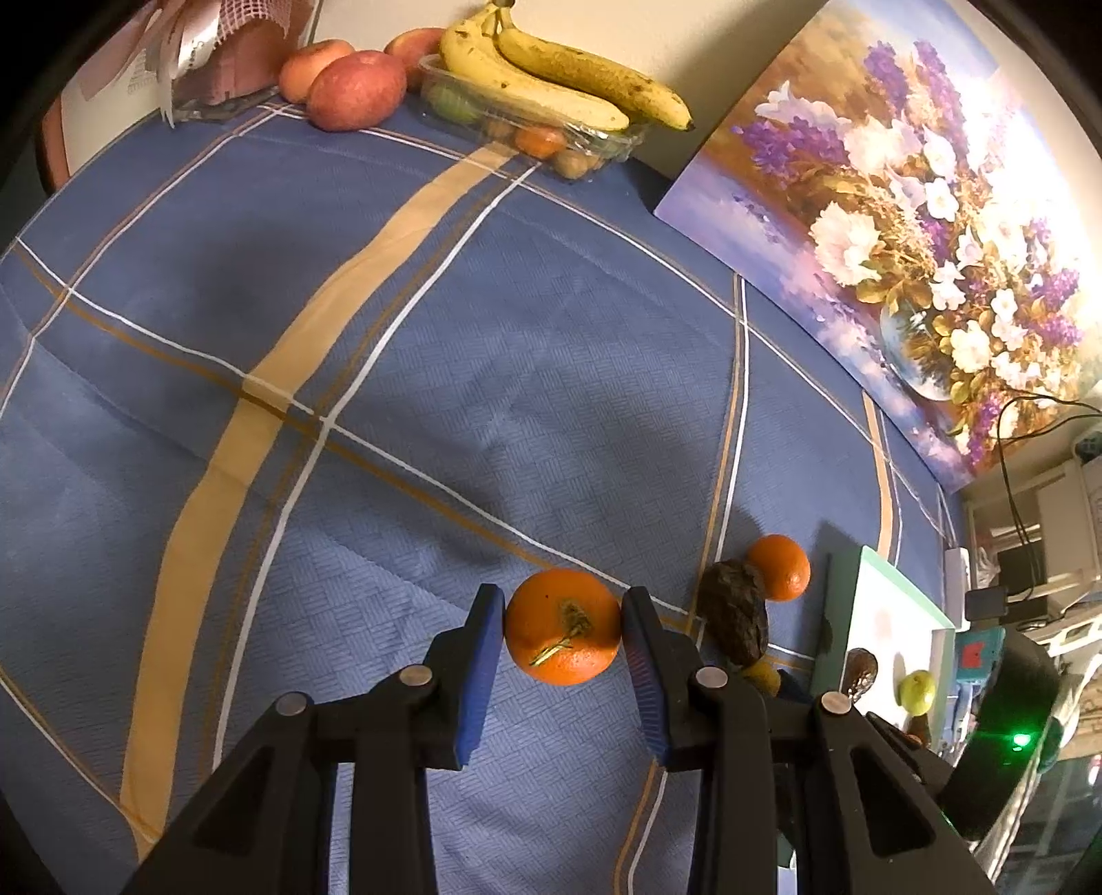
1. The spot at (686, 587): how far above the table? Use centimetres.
0.0
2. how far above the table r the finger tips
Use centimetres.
4.1
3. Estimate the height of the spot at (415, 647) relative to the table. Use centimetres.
0.0
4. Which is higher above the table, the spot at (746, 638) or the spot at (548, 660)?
spot at (548, 660)
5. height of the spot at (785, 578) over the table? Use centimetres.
2.7
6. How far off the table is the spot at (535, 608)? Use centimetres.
5.9
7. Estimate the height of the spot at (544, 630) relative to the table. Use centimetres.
6.2
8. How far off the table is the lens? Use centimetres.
16.6
